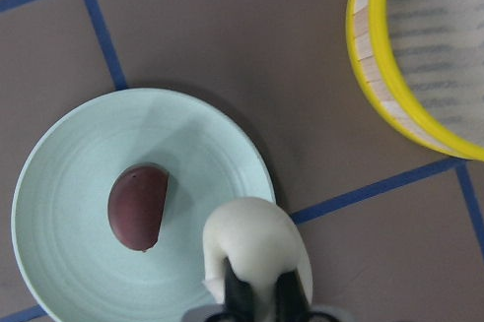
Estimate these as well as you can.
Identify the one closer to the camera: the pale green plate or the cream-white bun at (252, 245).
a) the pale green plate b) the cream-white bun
b)
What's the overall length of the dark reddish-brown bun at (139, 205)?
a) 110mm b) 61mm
b)
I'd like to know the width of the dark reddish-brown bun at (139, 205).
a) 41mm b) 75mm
a)
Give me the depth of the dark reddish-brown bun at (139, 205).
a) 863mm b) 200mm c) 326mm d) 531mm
c)
